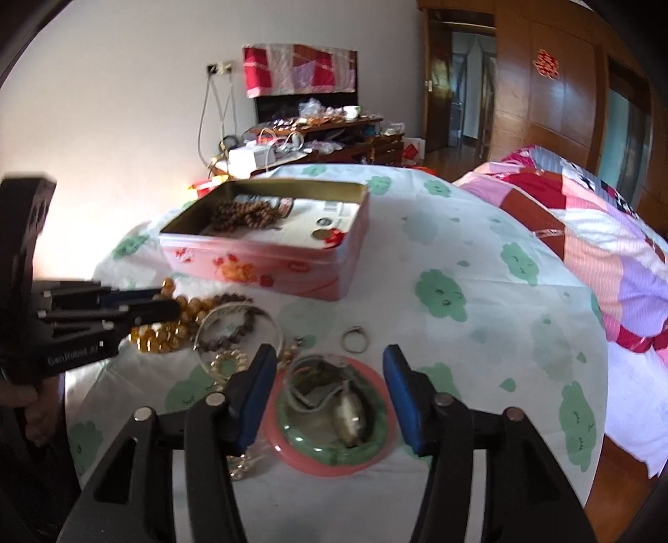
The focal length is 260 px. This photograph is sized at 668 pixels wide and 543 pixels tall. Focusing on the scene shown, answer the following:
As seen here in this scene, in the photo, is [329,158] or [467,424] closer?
[467,424]

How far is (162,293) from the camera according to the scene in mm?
174

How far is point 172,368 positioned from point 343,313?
13.9cm

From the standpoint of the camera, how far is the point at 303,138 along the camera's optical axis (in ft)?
3.96

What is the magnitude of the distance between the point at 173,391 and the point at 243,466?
76 millimetres

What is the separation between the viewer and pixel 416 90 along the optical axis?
2147mm

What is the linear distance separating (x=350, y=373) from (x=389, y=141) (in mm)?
1989

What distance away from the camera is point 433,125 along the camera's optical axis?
103.60 inches

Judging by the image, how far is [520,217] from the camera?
410 millimetres

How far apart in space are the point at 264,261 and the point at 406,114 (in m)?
2.88

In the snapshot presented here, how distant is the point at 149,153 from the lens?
102.7 centimetres

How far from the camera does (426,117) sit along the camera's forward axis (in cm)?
242.2

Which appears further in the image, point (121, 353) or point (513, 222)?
point (513, 222)

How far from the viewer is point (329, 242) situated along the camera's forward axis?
0.26m

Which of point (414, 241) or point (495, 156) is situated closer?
point (414, 241)

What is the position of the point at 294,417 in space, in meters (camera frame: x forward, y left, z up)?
(0.113, 0.015, -0.065)

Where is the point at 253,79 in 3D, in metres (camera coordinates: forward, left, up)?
(1.030, 0.397, 1.128)
